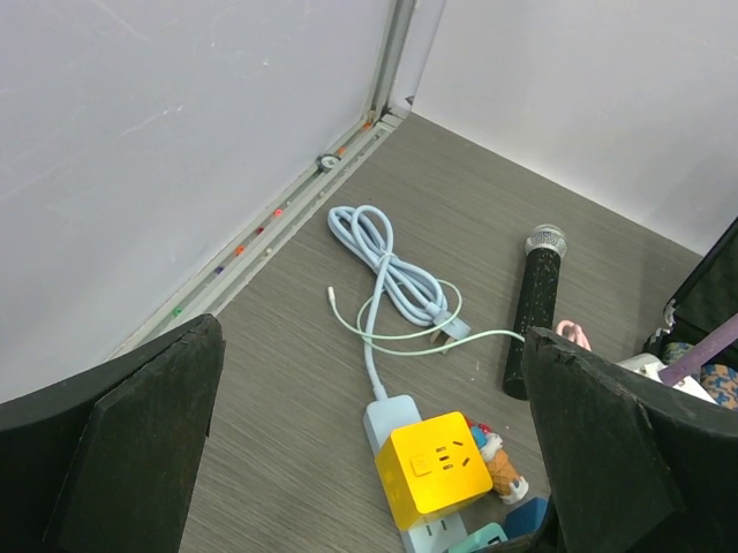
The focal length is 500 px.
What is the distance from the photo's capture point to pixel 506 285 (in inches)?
22.91

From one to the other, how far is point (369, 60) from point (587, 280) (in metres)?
0.424

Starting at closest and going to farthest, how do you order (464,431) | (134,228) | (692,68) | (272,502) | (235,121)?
(464,431) → (272,502) → (134,228) → (235,121) → (692,68)

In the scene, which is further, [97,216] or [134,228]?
[134,228]

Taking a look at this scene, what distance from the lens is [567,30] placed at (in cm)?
62.5

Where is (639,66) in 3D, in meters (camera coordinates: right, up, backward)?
(0.340, 0.264, -0.612)

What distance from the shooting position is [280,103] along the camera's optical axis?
0.544 metres

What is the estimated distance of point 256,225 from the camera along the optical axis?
616 mm

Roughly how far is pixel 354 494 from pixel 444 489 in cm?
10.0

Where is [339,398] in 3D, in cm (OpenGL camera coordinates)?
(-2.6, -11.0, -45.1)

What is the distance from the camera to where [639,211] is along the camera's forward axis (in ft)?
2.364

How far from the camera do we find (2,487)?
6.4 cm

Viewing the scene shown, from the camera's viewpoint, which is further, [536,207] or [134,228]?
[536,207]

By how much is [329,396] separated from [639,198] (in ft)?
1.809

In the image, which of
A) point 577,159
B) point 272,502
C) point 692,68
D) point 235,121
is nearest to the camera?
point 272,502

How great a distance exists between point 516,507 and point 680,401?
1.247ft

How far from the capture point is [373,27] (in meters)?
0.660

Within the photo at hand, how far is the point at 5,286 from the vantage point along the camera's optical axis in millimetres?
332

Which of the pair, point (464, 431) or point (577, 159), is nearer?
point (464, 431)

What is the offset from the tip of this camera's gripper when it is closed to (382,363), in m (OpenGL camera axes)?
(0.012, -0.066, -0.334)

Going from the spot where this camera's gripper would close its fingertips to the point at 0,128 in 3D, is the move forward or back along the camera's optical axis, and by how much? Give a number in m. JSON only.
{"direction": "forward", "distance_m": 0.129}

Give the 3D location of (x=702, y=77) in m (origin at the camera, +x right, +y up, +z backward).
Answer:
(0.406, 0.242, -0.590)

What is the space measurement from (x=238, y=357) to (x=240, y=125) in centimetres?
22.7

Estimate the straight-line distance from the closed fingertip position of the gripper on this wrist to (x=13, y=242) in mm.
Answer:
289

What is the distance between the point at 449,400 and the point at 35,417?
0.427 meters

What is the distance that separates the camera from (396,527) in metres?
0.392

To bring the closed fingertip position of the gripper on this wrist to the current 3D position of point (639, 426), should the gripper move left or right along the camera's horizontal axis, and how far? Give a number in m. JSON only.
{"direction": "right", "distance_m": 0.045}
